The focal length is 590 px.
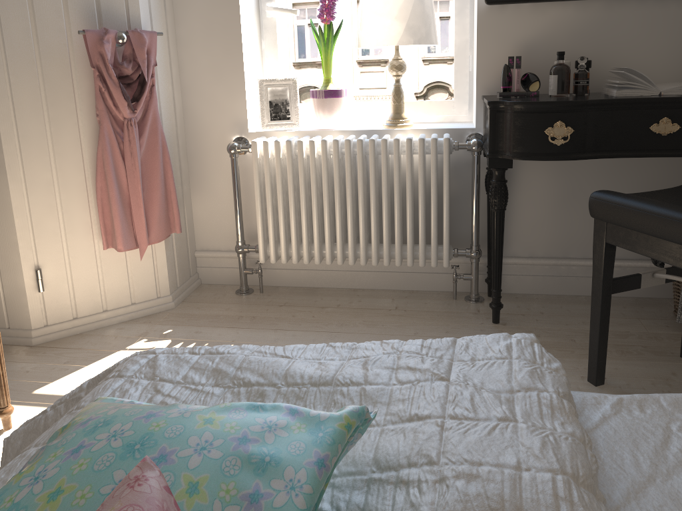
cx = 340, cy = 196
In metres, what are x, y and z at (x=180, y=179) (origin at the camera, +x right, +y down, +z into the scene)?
(-0.69, -0.07, 2.54)

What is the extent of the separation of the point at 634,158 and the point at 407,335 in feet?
3.66

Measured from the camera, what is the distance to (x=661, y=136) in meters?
1.89

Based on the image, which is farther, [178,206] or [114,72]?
[178,206]

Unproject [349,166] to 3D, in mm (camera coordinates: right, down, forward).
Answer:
(33, -119, 2306)

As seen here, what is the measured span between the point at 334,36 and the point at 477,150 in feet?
2.60

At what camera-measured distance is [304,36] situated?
2.64 meters

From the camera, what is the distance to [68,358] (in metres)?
2.03

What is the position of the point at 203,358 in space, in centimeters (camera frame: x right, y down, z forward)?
(-22, 26, 93)

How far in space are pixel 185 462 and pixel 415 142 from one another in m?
1.89

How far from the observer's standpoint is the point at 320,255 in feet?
7.96

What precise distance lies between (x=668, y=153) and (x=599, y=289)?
56 centimetres

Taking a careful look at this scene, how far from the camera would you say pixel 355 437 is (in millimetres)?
625

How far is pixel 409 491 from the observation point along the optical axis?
593mm

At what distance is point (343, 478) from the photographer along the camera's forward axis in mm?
644

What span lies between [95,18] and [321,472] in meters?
2.02

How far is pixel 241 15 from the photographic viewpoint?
243 cm

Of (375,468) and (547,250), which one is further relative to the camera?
(547,250)

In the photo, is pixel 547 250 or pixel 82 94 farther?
pixel 547 250

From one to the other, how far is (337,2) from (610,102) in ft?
4.11

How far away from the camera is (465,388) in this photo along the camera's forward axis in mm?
743

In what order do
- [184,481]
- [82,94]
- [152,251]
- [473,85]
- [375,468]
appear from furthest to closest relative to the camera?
1. [473,85]
2. [152,251]
3. [82,94]
4. [375,468]
5. [184,481]

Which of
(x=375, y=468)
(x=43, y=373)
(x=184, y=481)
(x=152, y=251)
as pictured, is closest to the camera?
(x=184, y=481)
